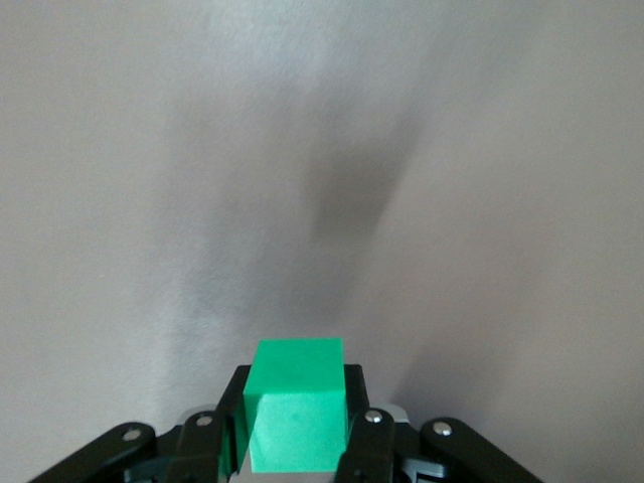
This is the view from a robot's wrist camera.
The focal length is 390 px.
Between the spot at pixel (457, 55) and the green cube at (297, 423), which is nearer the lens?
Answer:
the green cube at (297, 423)
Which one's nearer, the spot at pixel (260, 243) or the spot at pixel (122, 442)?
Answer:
the spot at pixel (122, 442)
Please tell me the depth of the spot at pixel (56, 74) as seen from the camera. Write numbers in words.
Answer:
eight inches
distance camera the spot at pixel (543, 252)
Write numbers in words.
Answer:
ten inches
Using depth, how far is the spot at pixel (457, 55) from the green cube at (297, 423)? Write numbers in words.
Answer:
eight inches
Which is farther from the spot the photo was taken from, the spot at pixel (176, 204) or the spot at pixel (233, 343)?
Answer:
the spot at pixel (233, 343)
